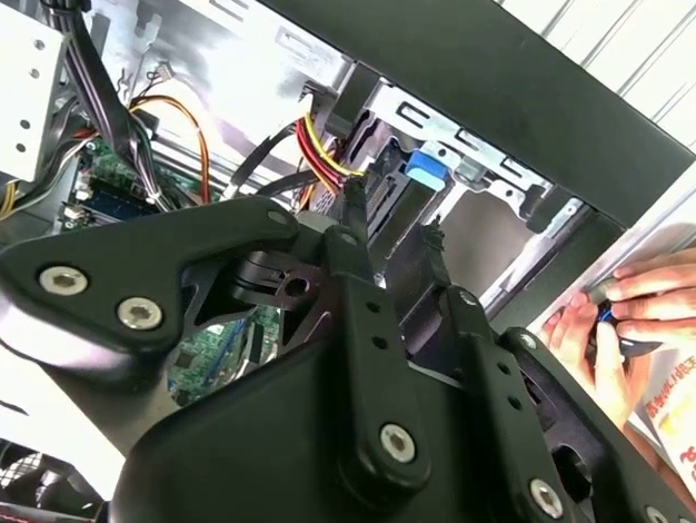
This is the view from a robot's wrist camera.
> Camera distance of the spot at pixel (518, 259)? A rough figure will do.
8 in
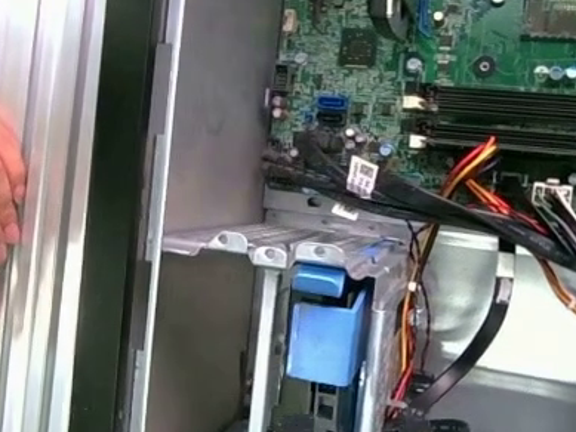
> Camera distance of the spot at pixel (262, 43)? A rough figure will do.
13 in
